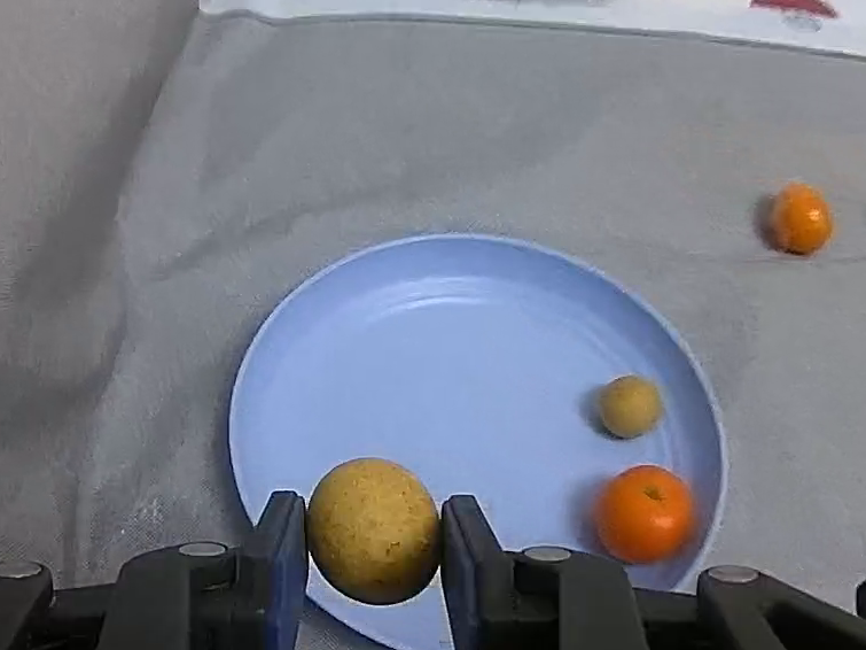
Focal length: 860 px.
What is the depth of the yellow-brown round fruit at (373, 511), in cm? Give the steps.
Real span ~ 2.4 cm
Edges: (373, 458), (373, 604)
Apparent span = 604 - 458 = 146 px
Distance from the camera = focal length * real span / apparent span = 860 * 2.4 / 146 = 14.1 cm
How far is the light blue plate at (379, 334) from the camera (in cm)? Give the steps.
Real span ~ 20.0 cm
Edges: (245, 357), (723, 437)
Apparent span = sqrt((723 - 245)**2 + (437 - 357)**2) = 485 px
Distance from the camera = focal length * real span / apparent span = 860 * 20.0 / 485 = 35.5 cm
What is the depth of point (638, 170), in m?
0.470
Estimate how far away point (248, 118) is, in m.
0.484
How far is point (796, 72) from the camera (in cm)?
54.5
